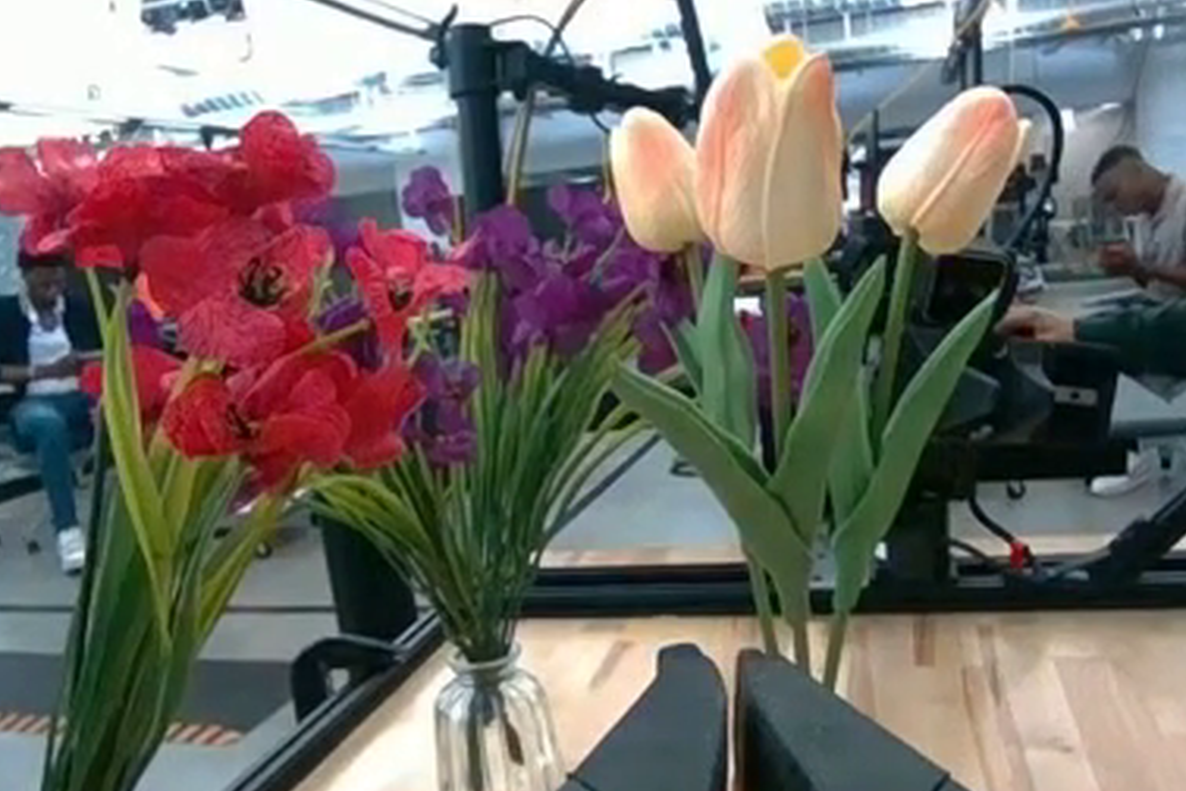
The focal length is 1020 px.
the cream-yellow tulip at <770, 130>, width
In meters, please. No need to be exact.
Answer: Around 0.03 m across.
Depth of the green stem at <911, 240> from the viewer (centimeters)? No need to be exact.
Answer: I'd estimate 29 cm.
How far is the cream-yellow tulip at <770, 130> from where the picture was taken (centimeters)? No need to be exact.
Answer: Around 21 cm.
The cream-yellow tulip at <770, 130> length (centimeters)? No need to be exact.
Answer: That's around 4 cm.
